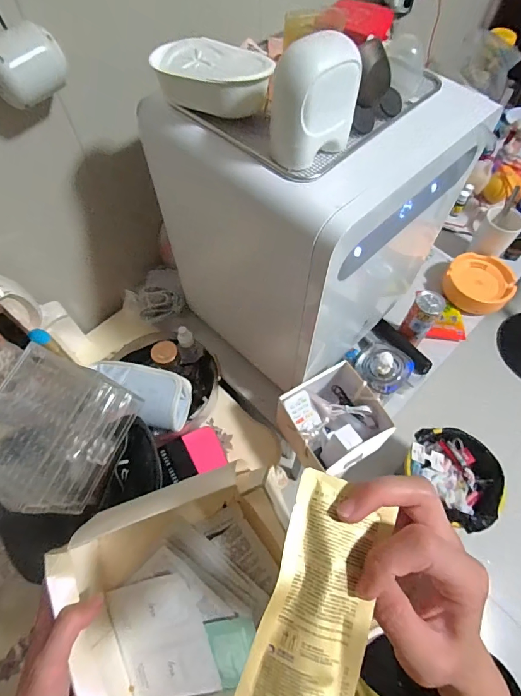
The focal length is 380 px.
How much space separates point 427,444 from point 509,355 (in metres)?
0.73

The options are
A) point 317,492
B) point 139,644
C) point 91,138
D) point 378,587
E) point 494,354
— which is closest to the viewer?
point 378,587

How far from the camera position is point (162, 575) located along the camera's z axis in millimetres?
336

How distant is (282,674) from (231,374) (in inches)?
22.78

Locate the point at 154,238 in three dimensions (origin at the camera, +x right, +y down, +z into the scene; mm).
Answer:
(-221, -229, 801)

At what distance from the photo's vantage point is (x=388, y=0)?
81.3cm

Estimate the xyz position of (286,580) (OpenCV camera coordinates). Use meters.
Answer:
(0.013, 0.118, 0.195)

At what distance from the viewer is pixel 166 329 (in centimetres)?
76.5

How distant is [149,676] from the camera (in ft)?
1.08

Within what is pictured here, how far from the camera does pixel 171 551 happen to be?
13.28 inches

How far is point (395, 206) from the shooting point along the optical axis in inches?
16.23

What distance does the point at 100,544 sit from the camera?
366 mm

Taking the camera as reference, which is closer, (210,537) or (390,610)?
(390,610)

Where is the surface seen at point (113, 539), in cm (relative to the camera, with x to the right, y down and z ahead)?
(-14.2, 18.4, 37.0)

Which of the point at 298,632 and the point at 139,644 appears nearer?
the point at 298,632

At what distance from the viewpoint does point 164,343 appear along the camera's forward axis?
2.328 feet

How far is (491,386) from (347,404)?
4.329 feet

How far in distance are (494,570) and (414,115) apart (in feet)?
6.33

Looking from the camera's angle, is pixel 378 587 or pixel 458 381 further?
pixel 458 381

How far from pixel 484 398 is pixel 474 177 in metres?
1.09

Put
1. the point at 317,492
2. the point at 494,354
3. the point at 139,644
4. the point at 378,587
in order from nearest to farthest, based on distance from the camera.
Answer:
the point at 378,587 → the point at 317,492 → the point at 139,644 → the point at 494,354

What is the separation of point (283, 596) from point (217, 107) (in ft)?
1.41

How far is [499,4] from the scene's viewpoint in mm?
1166
